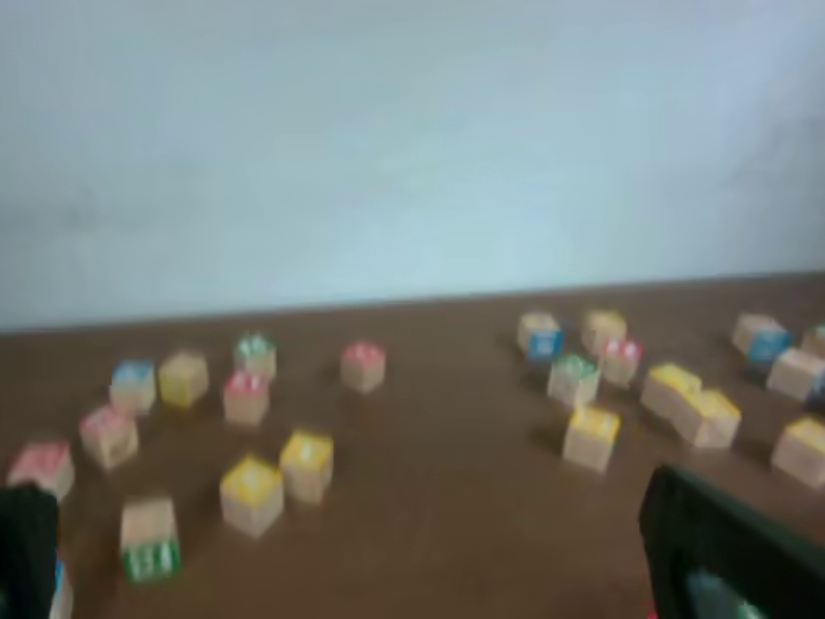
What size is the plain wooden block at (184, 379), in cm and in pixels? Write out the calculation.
True span ≈ 5.0 cm
Opposite edges: (184, 351), (184, 406)
Span in pixels = 406 − 351 = 55 px
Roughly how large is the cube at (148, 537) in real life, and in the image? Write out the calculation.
True span ≈ 4.6 cm
Opposite edges: (143, 501), (154, 579)
Span in pixels = √((154 − 143)² + (579 − 501)²) = 79 px
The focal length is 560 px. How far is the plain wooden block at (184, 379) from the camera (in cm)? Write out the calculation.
Depth = focal length × true span / span in pixels = 560 × 5.0 / 55 = 50.9 cm
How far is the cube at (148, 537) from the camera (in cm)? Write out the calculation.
Depth = focal length × true span / span in pixels = 560 × 4.6 / 79 = 32.6 cm
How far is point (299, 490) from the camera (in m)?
0.385
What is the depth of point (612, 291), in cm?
69.5
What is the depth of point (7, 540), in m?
0.080
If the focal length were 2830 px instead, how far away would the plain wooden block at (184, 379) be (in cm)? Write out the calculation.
Depth = focal length × true span / span in pixels = 2830 × 5.0 / 55 = 257.3 cm
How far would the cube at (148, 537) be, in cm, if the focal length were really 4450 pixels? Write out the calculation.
Depth = focal length × true span / span in pixels = 4450 × 4.6 / 79 = 259.1 cm
